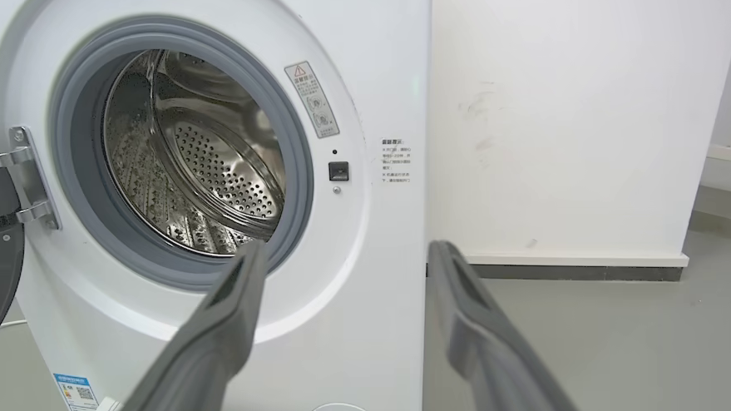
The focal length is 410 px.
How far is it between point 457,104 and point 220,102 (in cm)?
53.5

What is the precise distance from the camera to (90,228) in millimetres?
540

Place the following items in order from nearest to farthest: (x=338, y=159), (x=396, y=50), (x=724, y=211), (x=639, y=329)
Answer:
(x=396, y=50), (x=338, y=159), (x=639, y=329), (x=724, y=211)

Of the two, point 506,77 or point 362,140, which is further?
point 506,77

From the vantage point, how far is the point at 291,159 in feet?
1.531

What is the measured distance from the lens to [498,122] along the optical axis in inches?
39.25

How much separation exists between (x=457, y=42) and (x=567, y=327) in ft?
2.243

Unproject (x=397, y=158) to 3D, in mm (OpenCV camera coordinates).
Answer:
(32, -49, 434)

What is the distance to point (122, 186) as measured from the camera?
592mm

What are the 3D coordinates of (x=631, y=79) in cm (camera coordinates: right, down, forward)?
(57.6, -27.3, 93.2)

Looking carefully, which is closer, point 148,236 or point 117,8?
point 117,8

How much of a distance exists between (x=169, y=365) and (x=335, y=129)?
0.394m

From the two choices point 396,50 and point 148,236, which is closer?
point 396,50

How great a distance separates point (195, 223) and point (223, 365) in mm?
786

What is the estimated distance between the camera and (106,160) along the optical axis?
1.864ft

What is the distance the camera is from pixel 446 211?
109.0cm

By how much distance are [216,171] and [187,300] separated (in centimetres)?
39.4

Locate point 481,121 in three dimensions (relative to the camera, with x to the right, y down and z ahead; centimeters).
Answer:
(26.9, -19.7, 100.2)

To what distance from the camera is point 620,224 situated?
1047mm

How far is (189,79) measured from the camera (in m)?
0.829

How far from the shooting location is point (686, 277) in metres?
1.102

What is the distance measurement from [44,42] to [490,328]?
58.1 centimetres

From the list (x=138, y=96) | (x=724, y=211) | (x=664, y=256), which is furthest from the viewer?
(x=724, y=211)
